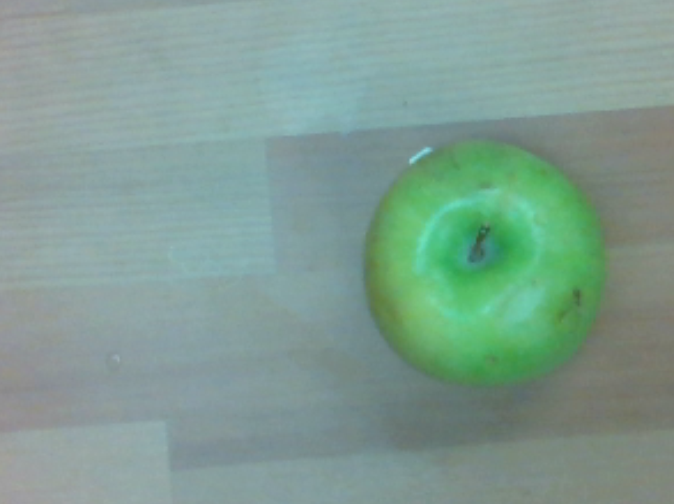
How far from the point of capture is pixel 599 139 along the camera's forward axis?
41.1cm

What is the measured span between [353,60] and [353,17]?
0.043ft

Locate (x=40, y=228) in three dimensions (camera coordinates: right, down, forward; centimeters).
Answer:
(-8.9, -0.7, 42.4)

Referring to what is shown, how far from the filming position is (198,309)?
42.0 centimetres

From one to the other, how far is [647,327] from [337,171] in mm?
103

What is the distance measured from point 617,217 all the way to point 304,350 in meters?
0.10

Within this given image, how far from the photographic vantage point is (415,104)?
415 millimetres

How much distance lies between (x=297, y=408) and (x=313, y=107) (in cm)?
9.0

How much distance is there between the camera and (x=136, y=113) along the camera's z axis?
421mm

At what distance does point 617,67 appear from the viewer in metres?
0.41

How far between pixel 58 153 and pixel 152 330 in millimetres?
61

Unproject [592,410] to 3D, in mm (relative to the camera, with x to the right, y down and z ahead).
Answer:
(75, 47, 412)

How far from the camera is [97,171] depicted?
42.3 centimetres

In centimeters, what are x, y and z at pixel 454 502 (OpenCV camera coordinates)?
(3.5, 7.4, 41.5)

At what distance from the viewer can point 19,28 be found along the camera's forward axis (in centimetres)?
42.3

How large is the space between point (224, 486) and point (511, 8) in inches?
6.54

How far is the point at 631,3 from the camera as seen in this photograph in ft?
1.34

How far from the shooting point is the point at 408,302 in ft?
1.24
